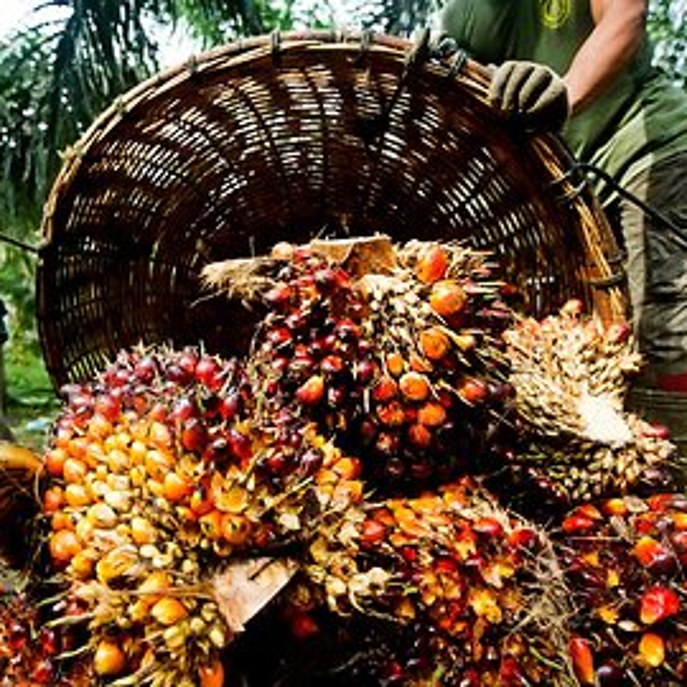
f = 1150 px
Prompt: Tell me the distance from the camera to the camouflage trousers.
Response: 6.5 ft

Prompt: Please compute the straight-line distance between the oil palm fruit bunch located at (385,352) and the camouflage trousers located at (675,268).
Response: 2.6 ft

Prompt: Of pixel (673,385) and the oil palm fruit bunch located at (385,352), which has the smaller depth?
Response: the oil palm fruit bunch located at (385,352)

Prompt: How far off is pixel (278,156) from whoever took this picture?
Response: 6.2 ft

Prompt: please estimate depth for pixel (667,321)
Response: 6.5 ft

Prompt: What's the camera's distance to pixel (535,8)?
Response: 6.8 ft

Prompt: For the log: distance between pixel (535,8) and pixel (673,385)?
Response: 2.3 ft

